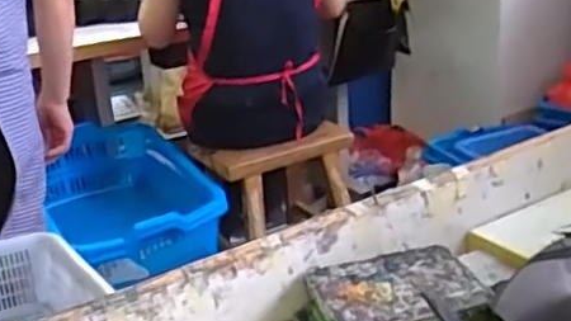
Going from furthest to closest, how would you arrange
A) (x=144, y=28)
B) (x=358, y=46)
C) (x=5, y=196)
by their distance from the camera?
(x=358, y=46), (x=144, y=28), (x=5, y=196)

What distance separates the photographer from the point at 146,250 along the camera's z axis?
5.725 ft

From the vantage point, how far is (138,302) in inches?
25.75

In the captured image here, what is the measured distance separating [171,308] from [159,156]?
1.46m

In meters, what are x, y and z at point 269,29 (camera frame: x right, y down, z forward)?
(-0.039, -0.315, 1.883)

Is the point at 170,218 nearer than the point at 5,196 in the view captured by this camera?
No

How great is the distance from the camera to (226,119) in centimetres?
193.5

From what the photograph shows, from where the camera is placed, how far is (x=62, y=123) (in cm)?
152.9

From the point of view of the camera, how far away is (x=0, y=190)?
1306 millimetres

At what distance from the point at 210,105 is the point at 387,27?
846 millimetres

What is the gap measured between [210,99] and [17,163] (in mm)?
687

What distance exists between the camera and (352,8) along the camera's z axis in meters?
2.47

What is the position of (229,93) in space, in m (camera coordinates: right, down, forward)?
(-0.140, -0.166, 1.912)

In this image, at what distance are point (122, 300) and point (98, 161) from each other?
1.60 m

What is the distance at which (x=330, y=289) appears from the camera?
2.361ft

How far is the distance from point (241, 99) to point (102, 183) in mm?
554

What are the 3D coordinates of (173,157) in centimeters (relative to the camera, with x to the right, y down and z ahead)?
(-30.3, -0.7, 208.0)

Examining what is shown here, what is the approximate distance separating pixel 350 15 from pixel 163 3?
0.77 m

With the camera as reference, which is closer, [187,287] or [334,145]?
[187,287]

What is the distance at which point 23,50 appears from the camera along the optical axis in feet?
4.29

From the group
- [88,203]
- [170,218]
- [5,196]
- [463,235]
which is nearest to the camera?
[463,235]

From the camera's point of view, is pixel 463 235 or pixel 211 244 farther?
pixel 211 244

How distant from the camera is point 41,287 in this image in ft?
4.63
